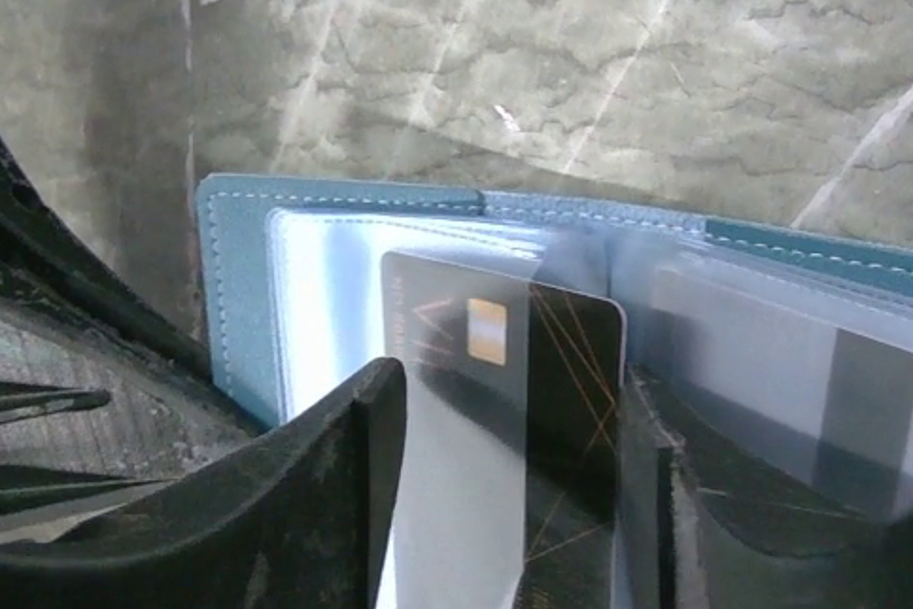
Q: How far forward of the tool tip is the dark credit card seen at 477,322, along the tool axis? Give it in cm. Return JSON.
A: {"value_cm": 0.8}
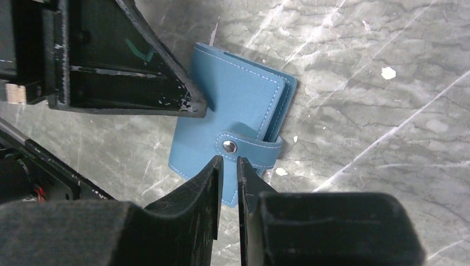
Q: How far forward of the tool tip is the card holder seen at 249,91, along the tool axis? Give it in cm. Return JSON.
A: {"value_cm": 3.9}
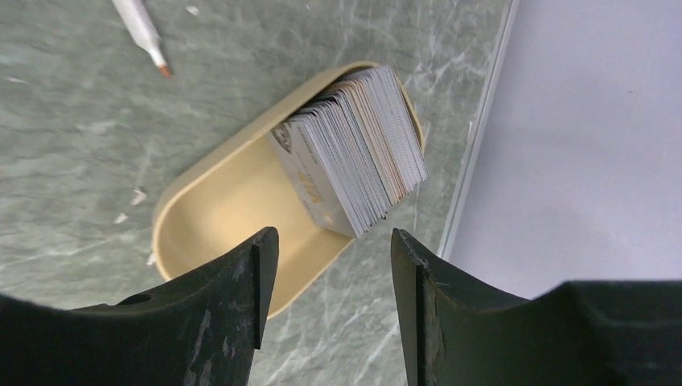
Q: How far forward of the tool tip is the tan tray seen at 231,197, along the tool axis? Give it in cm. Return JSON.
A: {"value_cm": 6.6}
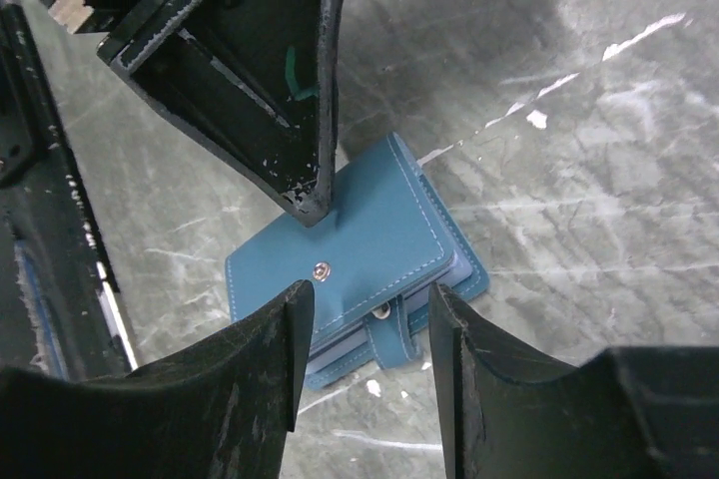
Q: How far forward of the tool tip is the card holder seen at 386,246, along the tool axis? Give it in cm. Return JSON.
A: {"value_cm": 2.1}
